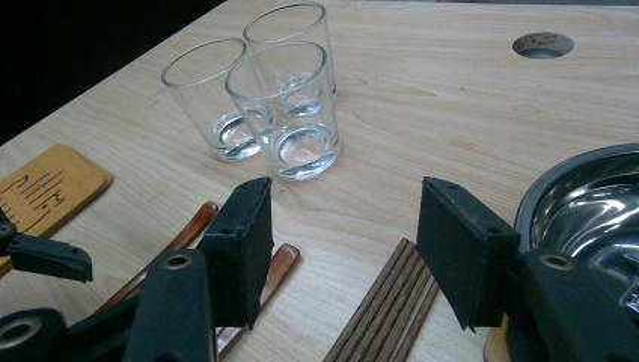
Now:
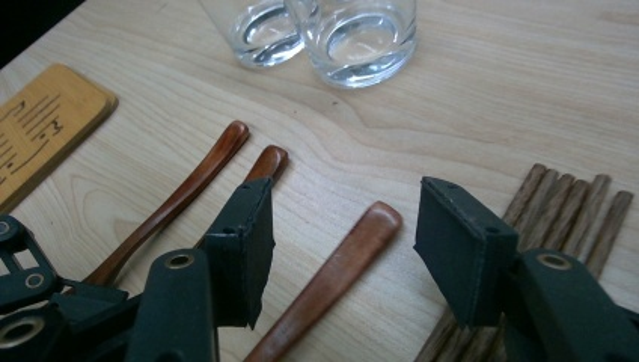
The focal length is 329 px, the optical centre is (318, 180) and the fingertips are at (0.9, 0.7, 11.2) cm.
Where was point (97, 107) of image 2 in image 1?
[95, 184]
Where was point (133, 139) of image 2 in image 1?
[125, 211]
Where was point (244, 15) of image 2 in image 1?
[220, 121]
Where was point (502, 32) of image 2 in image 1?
[395, 147]
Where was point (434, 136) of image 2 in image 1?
[346, 217]
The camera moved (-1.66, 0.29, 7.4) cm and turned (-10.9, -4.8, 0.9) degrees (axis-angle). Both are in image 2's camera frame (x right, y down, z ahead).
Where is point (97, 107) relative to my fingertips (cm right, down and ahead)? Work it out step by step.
Same point in image 1: (95, 184)
Lens distortion: small
Without the rotation = (95, 184) rotated by (10.9, 4.8, -0.9) degrees = (130, 125)
Shift in x = 130 - 97 = 33 px
Pixels from centre = 130 - 318 = -188 px
Depth = (focal length × move right - pixels from centre × move ahead) / shift = (329 × (-1.66) - (-188) × 7.4) / 33 = (-546.14 - (-1391.2)) / 33 = 845.06 / 33 = 25.6 cm
Right of the camera ≈ -17.4 cm
Down from the camera ≈ -5.7 cm
From the fingertips = (right, down, depth) - fingertips = (-17.4, -5.7, 25.6) - (0.9, 0.7, 11.2) = (-18.3, -6.4, 14.4) cm
Is that point where the fingertips would close? no
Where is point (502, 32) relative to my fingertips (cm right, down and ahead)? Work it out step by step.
Same point in image 1: (395, 147)
Lens distortion: small
Without the rotation = (395, 147) rotated by (10.9, 4.8, -0.9) degrees = (427, 79)
Shift in x = 427 - 502 = -75 px
Pixels from centre = 427 - 318 = 109 px
Depth = (focal length × move right - pixels from centre × move ahead) / shift = (329 × (-1.66) - 109 × 7.4) / (-75) = (-546.14 - 806.6) / (-75) = -1352.74 / (-75) = 18.0 cm
Right of the camera ≈ 10.2 cm
Down from the camera ≈ -8.2 cm
From the fingertips = (right, down, depth) - fingertips = (10.2, -8.2, 18.0) - (0.9, 0.7, 11.2) = (9.3, -8.9, 6.8) cm
Is that point where the fingertips would close? no
